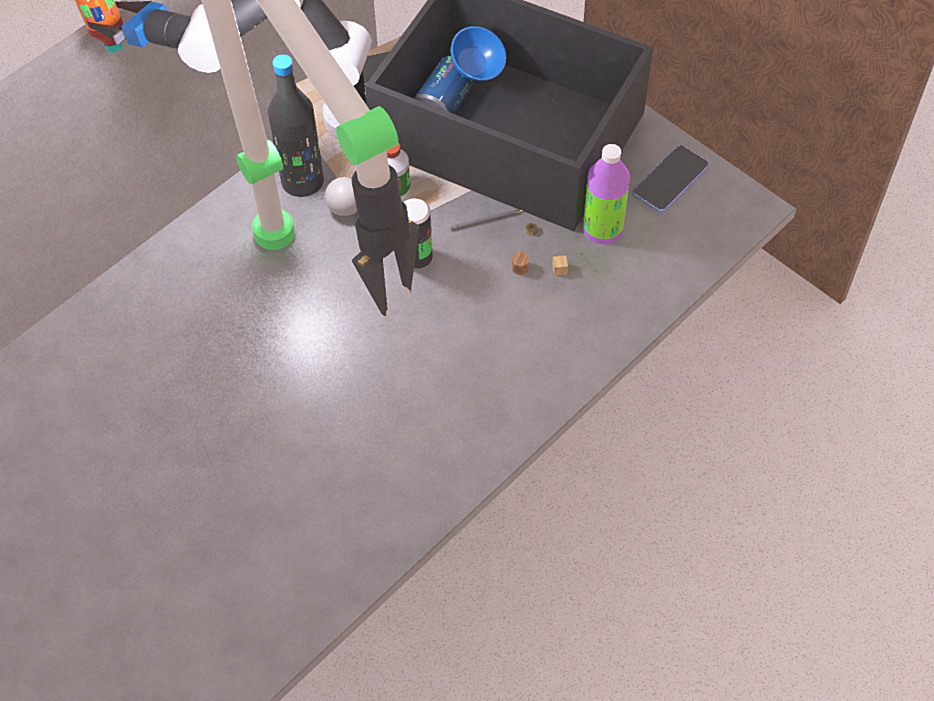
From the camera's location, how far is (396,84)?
8.407ft

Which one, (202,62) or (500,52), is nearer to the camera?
(202,62)

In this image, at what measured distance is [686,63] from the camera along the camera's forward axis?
3.067m

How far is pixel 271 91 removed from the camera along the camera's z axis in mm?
3102

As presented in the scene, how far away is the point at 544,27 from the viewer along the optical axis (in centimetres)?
258.2

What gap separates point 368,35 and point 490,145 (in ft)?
0.974

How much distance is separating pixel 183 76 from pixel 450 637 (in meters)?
1.211

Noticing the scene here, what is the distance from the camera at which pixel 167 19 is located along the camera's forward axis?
8.008 ft

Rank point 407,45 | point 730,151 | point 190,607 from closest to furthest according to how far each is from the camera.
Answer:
1. point 190,607
2. point 407,45
3. point 730,151

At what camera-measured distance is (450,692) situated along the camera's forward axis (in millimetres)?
2761

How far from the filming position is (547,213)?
8.222 feet

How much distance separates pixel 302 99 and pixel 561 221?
486 mm

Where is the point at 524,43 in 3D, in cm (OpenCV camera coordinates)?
(10.5, -55.6, 263.9)

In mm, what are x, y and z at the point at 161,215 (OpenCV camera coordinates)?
(-645, -285, 3083)

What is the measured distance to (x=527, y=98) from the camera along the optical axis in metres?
2.669

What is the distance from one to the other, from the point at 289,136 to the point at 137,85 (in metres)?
0.506

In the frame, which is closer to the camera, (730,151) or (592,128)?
(592,128)
